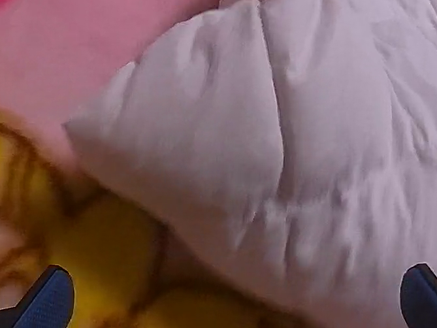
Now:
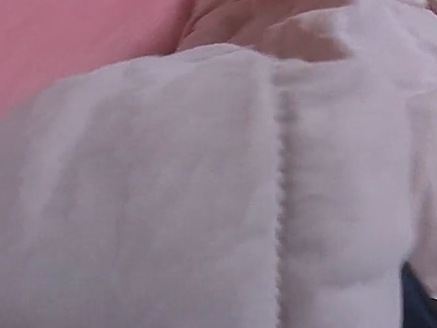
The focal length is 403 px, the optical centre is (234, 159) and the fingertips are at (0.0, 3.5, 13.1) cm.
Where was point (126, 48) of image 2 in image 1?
[184, 7]
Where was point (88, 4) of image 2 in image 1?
out of view
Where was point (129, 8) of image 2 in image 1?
out of view
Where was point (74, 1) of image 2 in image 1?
out of view
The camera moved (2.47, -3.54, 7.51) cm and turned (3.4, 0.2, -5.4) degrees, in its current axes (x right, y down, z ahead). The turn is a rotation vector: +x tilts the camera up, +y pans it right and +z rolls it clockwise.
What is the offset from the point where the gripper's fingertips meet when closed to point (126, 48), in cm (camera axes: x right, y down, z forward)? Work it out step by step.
In image 1: (184, 7)
Lens distortion: significant, but it mostly cancels in the depth
With the camera's turn undone = (184, 7) rotated by (-3.4, -0.2, 5.4) degrees = (197, 30)
Disparity in x = 197 - 126 = 71 px
Pixels from centre = 197 - 234 = -37 px
Depth = (focal length * move right - pixels from centre * move ahead) / disparity = (403 * 2.47 - (-37) * 7.51) / 71 = (995.41 - (-277.87)) / 71 = 1273.28 / 71 = 17.9 cm
Right of the camera ~ -5.1 cm
Down from the camera ~ -5.2 cm
Offset = (right, down, depth) - fingertips = (-5.1, -5.2, 17.9) - (0.0, 3.5, 13.1) = (-5.1, -8.7, 4.8) cm
Would closing now pinch that exact spot? no
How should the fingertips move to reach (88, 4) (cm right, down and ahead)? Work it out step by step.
In image 1: out of view, so can't triangulate
Depth ~ 16.9 cm
Right of the camera ~ -6.8 cm
Down from the camera ~ -7.2 cm
Offset = (right, down, depth) - fingertips = (-6.8, -7.2, 16.9) - (0.0, 3.5, 13.1) = (-6.8, -10.7, 3.8) cm
Would closing now pinch that exact spot? no
